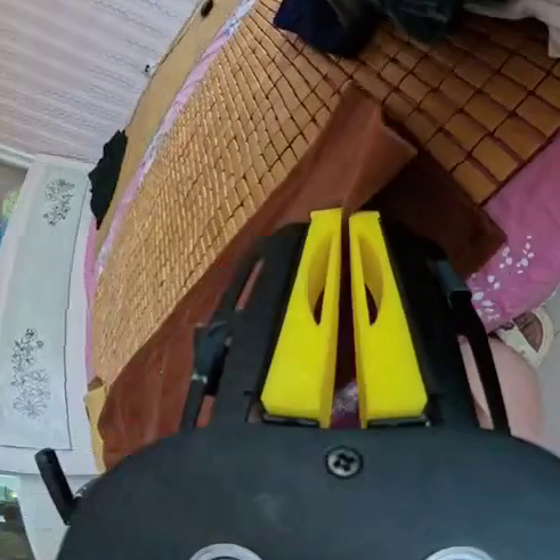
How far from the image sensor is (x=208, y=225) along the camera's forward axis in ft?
1.899

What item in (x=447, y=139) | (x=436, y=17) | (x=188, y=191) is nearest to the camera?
(x=436, y=17)

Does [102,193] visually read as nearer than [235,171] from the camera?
No

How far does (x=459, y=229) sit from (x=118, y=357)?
104.9 cm

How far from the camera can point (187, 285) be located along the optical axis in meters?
0.613

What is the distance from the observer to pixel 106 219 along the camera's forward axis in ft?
5.362

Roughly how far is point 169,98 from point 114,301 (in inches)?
30.95

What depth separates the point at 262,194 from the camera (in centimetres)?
45.6

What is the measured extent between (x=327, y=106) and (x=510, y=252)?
0.968 ft

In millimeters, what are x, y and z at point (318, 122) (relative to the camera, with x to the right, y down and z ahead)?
(45, -203, 380)

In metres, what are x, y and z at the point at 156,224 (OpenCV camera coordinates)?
(-0.341, -0.140, 0.852)

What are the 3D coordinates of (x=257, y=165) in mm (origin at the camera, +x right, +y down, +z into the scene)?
(-40, -174, 478)

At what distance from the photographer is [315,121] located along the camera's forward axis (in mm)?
390

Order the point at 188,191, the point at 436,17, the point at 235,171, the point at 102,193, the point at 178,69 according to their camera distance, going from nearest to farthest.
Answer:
the point at 436,17 < the point at 235,171 < the point at 188,191 < the point at 178,69 < the point at 102,193

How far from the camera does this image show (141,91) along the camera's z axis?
71.39 inches

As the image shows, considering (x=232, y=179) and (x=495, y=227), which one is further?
(x=232, y=179)

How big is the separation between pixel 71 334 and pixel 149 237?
1058 mm

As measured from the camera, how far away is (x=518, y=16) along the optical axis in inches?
6.09

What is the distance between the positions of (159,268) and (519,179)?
757 mm

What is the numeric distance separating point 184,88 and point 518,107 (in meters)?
1.097

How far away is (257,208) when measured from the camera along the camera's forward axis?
46.0cm

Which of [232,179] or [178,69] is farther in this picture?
[178,69]

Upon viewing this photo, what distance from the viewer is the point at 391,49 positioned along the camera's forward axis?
293 mm
